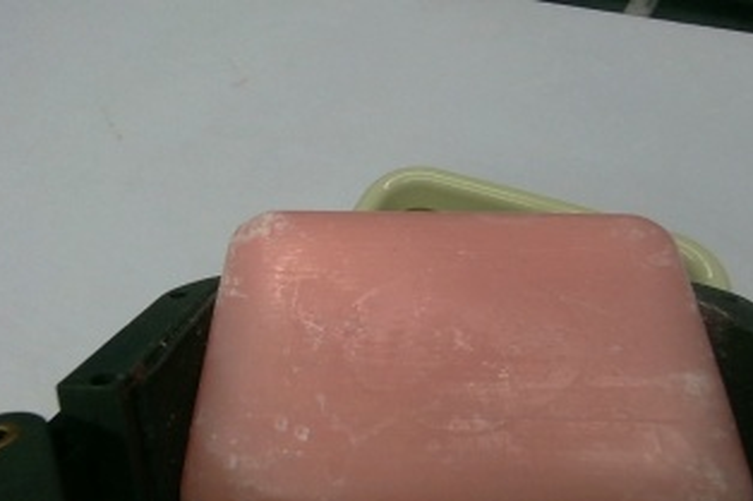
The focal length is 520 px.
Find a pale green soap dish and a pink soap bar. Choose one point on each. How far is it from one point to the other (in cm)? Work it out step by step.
Pale green soap dish: at (411, 188), depth ≈ 19.1 cm
Pink soap bar: at (464, 401), depth ≈ 6.8 cm
Gap across the image ≈ 5.1 cm
Depth gap = 19.1 - 6.8 = 12.3 cm
Distance = √(gap across the image² + depth gap²) = √(5.1² + 12.3²) = 13.3 cm
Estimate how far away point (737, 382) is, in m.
0.077
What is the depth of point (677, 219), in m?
0.208
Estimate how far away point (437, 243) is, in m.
0.081
